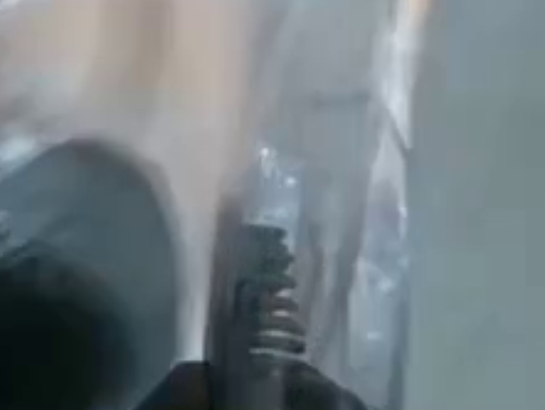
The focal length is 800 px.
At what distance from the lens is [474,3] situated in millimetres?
1431

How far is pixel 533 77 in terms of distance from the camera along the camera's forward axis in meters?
1.54

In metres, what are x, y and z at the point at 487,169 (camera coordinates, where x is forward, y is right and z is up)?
(1.541, 0.387, 0.062)

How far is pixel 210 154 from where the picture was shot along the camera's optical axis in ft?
0.72

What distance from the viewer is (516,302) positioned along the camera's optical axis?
5.490 ft

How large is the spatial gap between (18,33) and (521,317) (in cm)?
163.1

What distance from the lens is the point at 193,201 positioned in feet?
0.72

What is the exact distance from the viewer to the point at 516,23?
1490mm

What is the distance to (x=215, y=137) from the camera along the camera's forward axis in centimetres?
21.8

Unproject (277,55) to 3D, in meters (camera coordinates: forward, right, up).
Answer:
(0.222, 0.001, 0.040)

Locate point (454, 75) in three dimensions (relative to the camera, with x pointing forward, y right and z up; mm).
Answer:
(1443, 307, 219)

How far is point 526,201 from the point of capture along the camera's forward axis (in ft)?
5.31

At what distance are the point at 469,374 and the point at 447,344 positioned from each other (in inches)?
4.08

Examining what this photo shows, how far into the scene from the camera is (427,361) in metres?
1.58
